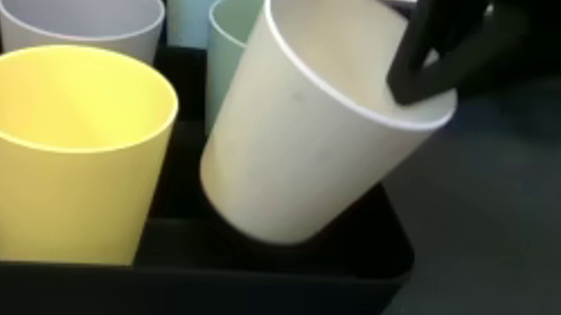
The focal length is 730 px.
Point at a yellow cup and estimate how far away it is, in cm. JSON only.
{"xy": [68, 104], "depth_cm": 30.4}
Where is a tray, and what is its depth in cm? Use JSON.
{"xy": [215, 286], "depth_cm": 27.6}
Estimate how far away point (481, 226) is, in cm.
40.5
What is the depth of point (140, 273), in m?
0.267
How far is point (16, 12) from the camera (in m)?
0.367
